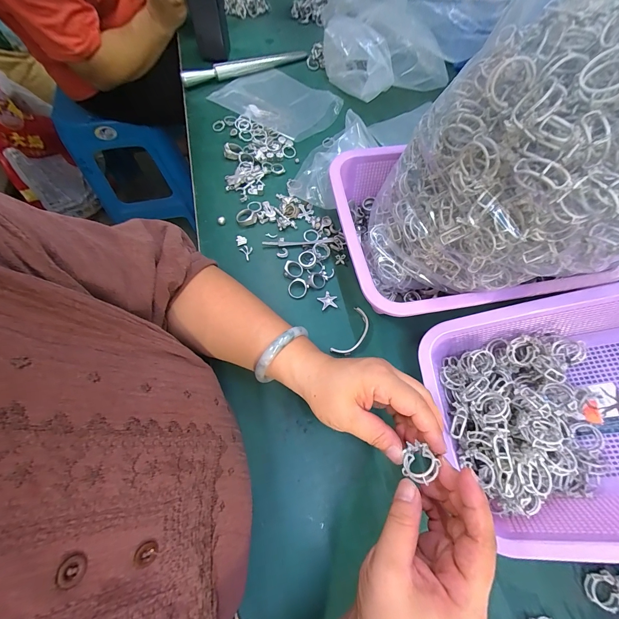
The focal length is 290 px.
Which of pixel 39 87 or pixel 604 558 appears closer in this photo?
pixel 604 558

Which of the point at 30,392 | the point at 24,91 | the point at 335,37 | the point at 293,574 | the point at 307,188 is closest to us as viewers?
the point at 30,392

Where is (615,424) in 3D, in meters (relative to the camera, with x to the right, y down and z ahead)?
(0.288, 0.108, 0.277)

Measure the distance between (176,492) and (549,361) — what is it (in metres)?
0.337

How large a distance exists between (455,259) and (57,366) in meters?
0.304

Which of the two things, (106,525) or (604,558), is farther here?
(604,558)

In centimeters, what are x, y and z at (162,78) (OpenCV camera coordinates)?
(-36.2, -56.9, 72.5)

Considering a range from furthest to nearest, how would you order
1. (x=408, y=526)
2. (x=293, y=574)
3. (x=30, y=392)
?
(x=293, y=574), (x=408, y=526), (x=30, y=392)

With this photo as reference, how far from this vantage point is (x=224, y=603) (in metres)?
0.247

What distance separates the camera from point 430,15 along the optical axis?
1.619 ft

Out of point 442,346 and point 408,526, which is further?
point 442,346

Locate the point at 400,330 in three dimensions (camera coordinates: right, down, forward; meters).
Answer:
(0.113, 0.026, 0.364)

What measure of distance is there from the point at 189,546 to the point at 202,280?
0.690 ft

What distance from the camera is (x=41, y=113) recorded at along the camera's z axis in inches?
40.83

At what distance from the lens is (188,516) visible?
0.197 m

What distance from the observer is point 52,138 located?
1.079m

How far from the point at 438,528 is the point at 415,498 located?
0.050 meters

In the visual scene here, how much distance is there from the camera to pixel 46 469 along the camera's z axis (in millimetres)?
148

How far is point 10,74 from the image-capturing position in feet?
3.349

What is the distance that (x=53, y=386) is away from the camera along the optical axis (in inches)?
6.23

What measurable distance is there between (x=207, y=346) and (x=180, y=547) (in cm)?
16.2

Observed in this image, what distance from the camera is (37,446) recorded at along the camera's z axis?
148mm

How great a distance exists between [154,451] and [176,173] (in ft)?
3.394
